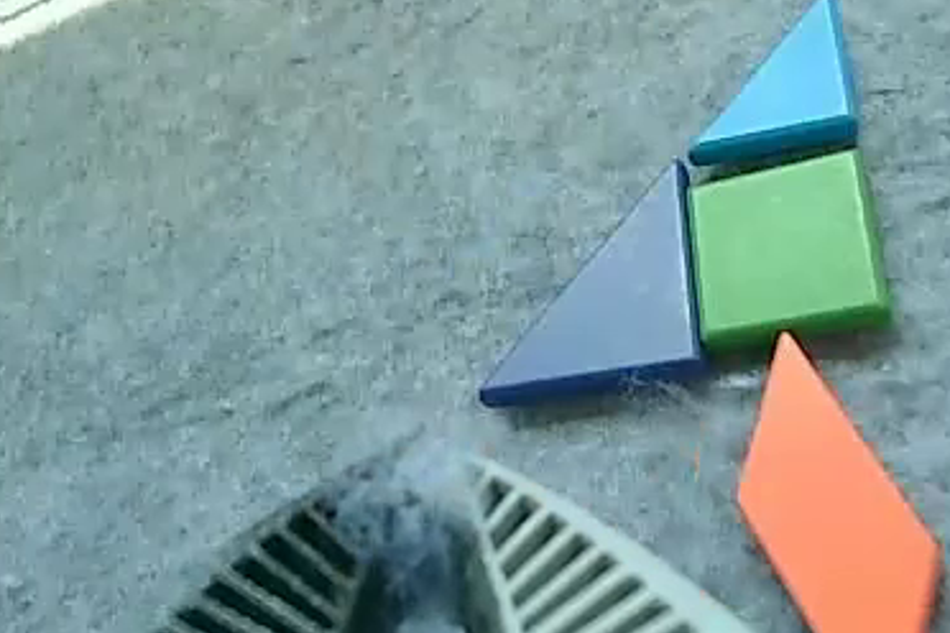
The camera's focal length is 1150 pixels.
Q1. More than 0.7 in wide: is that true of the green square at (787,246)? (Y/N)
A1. Y

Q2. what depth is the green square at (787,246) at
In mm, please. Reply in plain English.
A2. Measured from the camera, the green square at (787,246) is 220 mm away.

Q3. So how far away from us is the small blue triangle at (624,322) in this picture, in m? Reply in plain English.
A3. The camera sees the small blue triangle at (624,322) at a depth of 0.228 m.

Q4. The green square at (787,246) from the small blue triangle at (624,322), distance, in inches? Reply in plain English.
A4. As the crow flies, the green square at (787,246) to the small blue triangle at (624,322) is 1.4 in.

